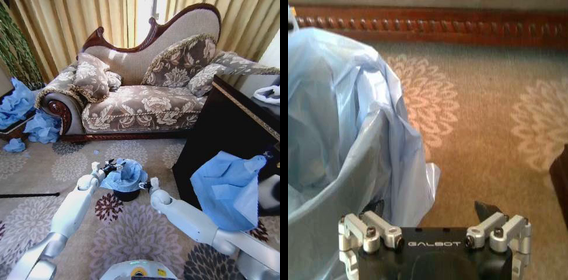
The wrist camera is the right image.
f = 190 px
Prompt: In this picture, how far from the camera is the surface at x=543, y=52?
1: 0.37 m
2: 0.79 m
3: 0.17 m
4: 1.69 m
Response: 2

Prompt: In this picture, how far from the camera is the surface at x=558, y=259?
1: 0.37 m
2: 0.56 m
Response: 1

Prompt: In this picture, how far from the camera is the surface at x=501, y=141?
1: 0.54 m
2: 0.90 m
Response: 1

Prompt: In this picture, how far from the camera is the surface at x=533, y=245?
1: 0.39 m
2: 0.19 m
Response: 1

Prompt: In this picture, how far from the camera is the surface at x=516, y=86?
1: 3.41 m
2: 0.67 m
3: 1.15 m
4: 1.98 m
Response: 2

Prompt: In this picture, how far from the camera is the surface at x=389, y=30?
1: 0.64 m
2: 1.08 m
3: 1.82 m
Response: 1

